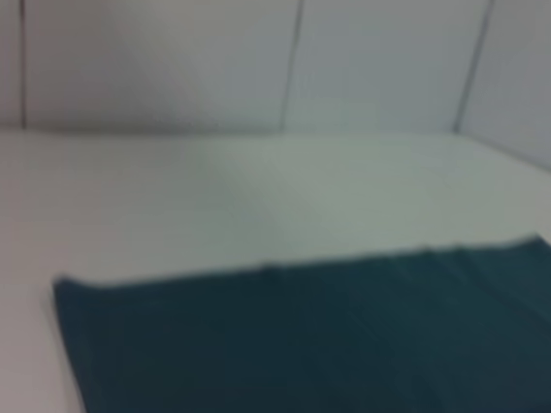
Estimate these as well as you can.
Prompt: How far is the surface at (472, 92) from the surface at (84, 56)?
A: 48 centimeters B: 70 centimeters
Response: B

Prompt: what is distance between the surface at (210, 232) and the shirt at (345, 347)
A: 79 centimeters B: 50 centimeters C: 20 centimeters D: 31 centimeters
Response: C

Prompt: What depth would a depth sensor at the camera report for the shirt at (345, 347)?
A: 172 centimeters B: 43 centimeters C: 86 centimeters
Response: B

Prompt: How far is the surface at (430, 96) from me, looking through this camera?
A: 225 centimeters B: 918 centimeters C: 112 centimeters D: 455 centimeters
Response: C

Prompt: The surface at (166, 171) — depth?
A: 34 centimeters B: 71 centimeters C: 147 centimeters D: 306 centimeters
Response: B

